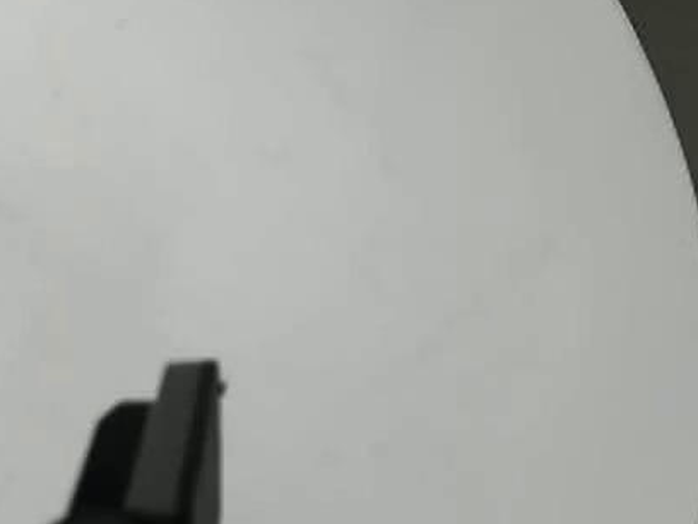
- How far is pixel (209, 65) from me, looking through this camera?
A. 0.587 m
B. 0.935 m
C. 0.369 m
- A
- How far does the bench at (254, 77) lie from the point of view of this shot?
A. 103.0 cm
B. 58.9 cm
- B
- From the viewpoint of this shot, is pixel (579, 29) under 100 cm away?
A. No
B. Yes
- B
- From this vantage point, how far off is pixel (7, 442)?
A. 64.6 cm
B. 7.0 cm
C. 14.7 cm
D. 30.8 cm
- A
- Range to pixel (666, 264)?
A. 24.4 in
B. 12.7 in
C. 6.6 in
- A
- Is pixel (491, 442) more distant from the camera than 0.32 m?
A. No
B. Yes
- B
